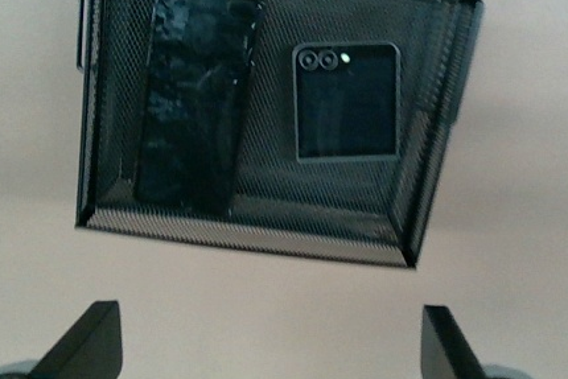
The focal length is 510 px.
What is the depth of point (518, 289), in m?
0.56
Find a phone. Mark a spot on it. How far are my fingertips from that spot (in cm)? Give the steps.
Where the fingertips would meet: pixel (276, 317), depth ≈ 16.4 cm
Phone: pixel (202, 29), depth ≈ 33.9 cm
Forward = object depth - fingertip depth = 33.9 - 16.4 = 17.5 cm
Right of the fingertips ≈ -6.0 cm
Down from the fingertips ≈ -12.7 cm
Straight-line distance = sqrt(forward^2 + right^2 + down^2) = sqrt(17.5^2 + (-6.0)^2 + (-12.7)^2) = 22.4 cm
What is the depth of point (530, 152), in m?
0.52
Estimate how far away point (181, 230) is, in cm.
36.2
